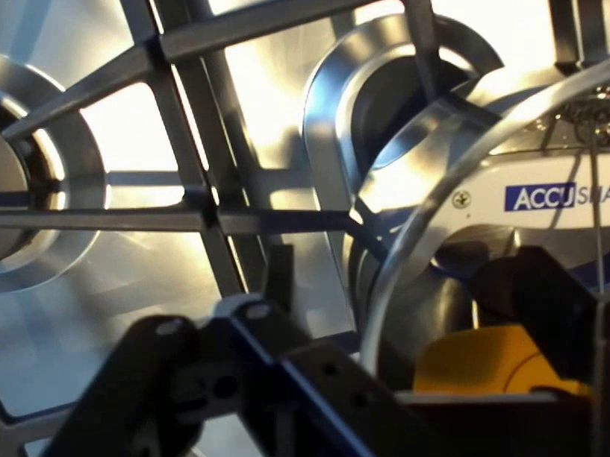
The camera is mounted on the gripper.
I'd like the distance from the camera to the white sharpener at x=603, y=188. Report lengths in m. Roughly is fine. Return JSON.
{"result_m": 0.23}
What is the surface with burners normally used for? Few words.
Cooking food
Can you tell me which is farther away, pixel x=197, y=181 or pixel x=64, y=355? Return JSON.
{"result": "pixel x=64, y=355"}
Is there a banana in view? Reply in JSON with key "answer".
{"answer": "no"}
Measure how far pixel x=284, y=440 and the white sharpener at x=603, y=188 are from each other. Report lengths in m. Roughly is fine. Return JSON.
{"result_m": 0.19}
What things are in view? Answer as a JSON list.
["stovetop", "burners", "black grates", "white object with a blue label", "yellow object", "curved clear or shiny rim", "black gripper"]
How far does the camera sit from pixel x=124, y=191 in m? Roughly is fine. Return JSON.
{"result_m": 0.30}
